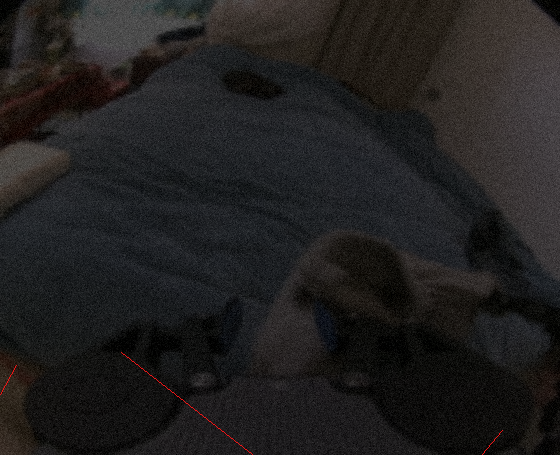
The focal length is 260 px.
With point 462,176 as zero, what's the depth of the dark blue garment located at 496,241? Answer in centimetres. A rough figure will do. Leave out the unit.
-51
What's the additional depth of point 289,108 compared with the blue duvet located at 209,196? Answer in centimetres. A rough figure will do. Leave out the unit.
52
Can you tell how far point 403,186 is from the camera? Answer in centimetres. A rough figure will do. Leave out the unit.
55
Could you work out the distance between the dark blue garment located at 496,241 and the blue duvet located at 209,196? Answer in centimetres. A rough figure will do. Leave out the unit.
64
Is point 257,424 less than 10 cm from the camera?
Yes.
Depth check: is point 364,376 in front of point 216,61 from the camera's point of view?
Yes.
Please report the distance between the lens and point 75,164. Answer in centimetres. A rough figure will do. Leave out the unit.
27
